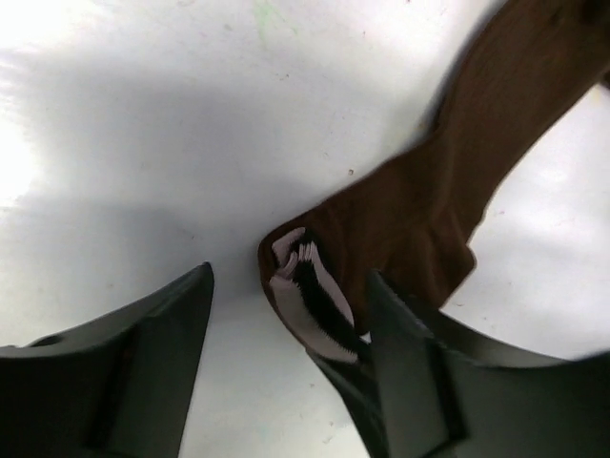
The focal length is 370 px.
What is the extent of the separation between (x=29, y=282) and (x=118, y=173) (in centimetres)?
5.0

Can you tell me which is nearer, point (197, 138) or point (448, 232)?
point (197, 138)

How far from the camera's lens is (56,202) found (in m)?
0.124

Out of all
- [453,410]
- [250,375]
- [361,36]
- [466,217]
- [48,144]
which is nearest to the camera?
[453,410]

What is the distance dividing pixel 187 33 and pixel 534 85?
0.601 feet

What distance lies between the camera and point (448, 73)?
17.6cm

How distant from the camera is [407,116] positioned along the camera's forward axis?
0.175 meters

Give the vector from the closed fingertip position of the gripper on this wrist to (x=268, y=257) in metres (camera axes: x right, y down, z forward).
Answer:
(-0.010, -0.006, 0.015)

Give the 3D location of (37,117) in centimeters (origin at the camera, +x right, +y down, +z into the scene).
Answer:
(-8.1, -3.5, 11.3)

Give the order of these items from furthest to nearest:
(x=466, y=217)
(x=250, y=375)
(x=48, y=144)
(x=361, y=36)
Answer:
(x=466, y=217)
(x=250, y=375)
(x=361, y=36)
(x=48, y=144)

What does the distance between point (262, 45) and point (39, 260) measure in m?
0.109

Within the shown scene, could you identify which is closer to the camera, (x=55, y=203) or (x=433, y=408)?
(x=433, y=408)

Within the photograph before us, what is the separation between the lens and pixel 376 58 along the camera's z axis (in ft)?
0.512

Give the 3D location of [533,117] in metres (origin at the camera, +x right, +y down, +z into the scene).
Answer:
(0.131, -0.065, 0.210)

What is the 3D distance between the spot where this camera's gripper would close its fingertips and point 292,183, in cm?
4.0

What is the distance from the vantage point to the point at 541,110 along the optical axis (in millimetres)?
211

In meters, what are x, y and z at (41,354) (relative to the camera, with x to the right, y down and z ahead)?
(-0.043, 0.020, 0.061)

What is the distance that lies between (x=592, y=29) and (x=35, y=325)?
303mm

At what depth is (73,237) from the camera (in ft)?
0.427

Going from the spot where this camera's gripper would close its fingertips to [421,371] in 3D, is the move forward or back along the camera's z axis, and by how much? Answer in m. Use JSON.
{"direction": "back", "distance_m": 0.071}

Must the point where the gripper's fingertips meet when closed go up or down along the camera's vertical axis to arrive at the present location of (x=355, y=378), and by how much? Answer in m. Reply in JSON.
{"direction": "down", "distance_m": 0.049}

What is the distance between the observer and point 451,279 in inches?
8.75

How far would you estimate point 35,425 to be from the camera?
0.057 metres

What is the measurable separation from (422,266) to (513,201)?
0.275ft

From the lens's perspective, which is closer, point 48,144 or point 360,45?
point 48,144

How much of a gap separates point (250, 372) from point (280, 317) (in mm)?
46

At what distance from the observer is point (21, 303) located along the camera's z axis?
0.130m
